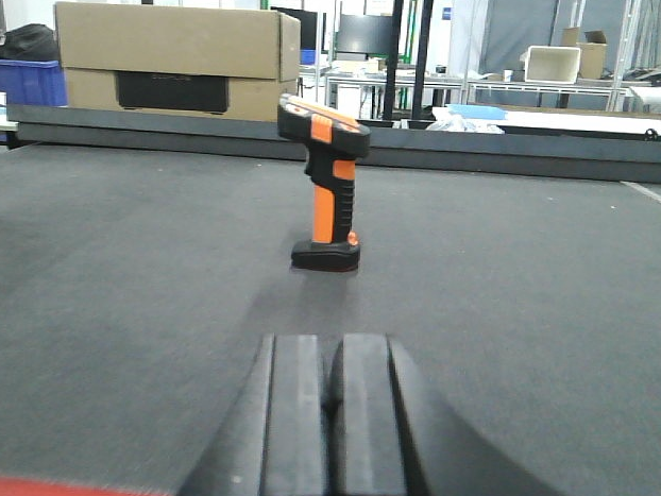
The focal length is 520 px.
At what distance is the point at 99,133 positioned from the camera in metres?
1.166

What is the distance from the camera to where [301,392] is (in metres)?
0.094

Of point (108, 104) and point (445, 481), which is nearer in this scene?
point (445, 481)

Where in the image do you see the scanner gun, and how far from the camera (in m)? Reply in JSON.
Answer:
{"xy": [326, 185], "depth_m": 0.564}

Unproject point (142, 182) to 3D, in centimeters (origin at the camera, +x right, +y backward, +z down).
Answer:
(-32.1, -90.3, -11.3)

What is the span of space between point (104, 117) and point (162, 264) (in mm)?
711

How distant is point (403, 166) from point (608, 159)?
0.401 meters

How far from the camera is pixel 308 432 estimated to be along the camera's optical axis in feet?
0.281

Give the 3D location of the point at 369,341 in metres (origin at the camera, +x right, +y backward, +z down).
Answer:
(0.008, -0.113, 0.020)

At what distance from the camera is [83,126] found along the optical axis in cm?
116.5

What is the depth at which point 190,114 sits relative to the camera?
115.3 centimetres

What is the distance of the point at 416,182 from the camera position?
3.224ft

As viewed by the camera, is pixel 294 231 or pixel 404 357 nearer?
pixel 404 357

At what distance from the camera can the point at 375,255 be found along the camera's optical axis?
0.638 metres

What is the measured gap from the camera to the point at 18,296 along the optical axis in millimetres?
500

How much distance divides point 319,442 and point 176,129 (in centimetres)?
114.1

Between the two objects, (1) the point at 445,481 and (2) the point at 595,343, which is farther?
(2) the point at 595,343

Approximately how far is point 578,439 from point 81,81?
1170 mm
